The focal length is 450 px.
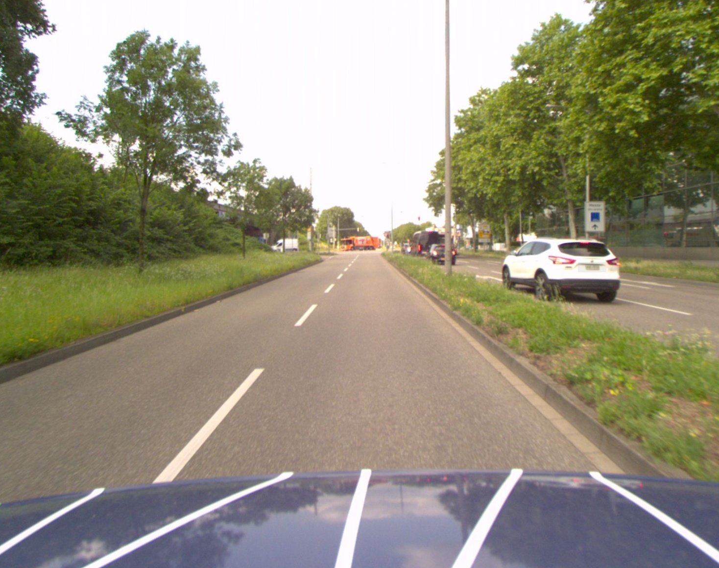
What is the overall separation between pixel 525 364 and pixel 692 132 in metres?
18.2

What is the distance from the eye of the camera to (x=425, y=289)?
1403 cm

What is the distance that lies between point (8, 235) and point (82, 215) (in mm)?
5241

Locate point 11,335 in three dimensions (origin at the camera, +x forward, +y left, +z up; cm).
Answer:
(683, 520, -74)

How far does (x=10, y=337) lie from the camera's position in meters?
6.85

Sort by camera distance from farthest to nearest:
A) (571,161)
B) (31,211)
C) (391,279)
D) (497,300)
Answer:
(571,161), (391,279), (31,211), (497,300)

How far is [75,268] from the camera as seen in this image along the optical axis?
1651 cm

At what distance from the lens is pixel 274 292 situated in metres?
16.3

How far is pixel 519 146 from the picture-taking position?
2836 centimetres

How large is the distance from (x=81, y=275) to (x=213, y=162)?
20.1ft

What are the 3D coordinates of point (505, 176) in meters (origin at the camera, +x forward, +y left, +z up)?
(28.33, -9.49, 7.00)

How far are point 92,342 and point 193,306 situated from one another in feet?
13.6

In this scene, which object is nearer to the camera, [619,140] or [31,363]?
[31,363]

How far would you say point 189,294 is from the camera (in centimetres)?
1240

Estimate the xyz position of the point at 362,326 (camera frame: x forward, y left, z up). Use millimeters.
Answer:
(9094, -75, -832)

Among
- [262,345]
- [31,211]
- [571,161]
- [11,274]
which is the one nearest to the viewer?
[262,345]

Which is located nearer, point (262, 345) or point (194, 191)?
point (262, 345)

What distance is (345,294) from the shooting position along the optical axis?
14.9 metres

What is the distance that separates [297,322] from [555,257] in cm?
613

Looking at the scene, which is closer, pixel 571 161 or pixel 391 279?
pixel 391 279

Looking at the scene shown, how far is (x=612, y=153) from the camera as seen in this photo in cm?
1842

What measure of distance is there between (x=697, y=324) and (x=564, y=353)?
211 inches

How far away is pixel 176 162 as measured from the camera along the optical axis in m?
16.7
